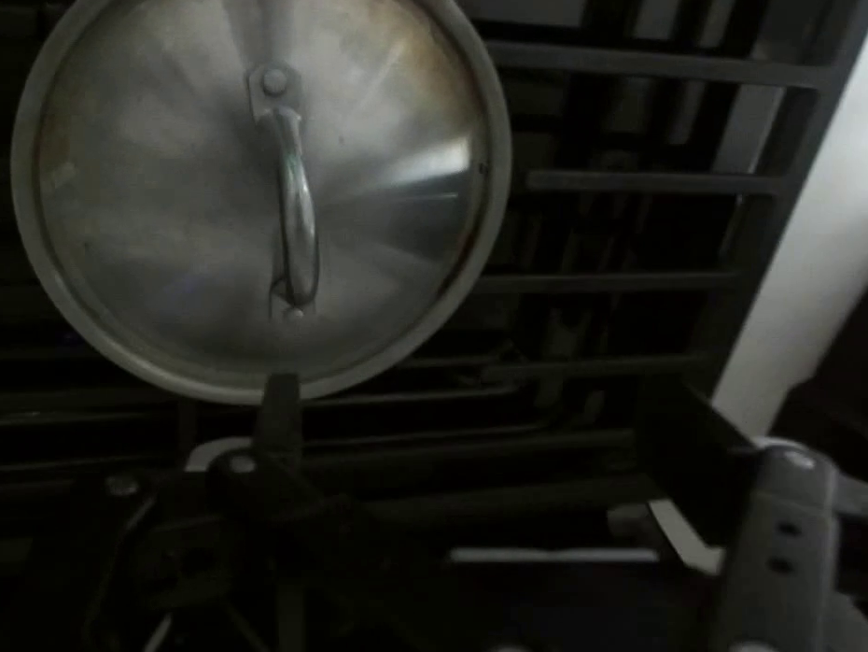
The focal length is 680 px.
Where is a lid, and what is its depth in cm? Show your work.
Position in the image: (261, 141)
Endpoints: (13, 191), (507, 191)
Size in the image = 507 - 13 = 494 px
Actual size ~ 18.9 cm
Distance from the camera = focal length * actual size / size in the image = 680 * 18.9 / 494 = 26.0 cm
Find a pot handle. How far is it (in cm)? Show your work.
Position in the image: (274, 83)
Endpoints: (271, 64), (301, 308)
Size in the image = sqrt((301 - 271)**2 + (308 - 64)**2) = 246 px
Actual size ~ 8.8 cm
Distance from the camera = focal length * actual size / size in the image = 680 * 8.8 / 246 = 24.3 cm
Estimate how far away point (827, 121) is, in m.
0.316
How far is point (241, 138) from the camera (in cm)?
25.5
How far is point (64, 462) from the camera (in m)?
0.328
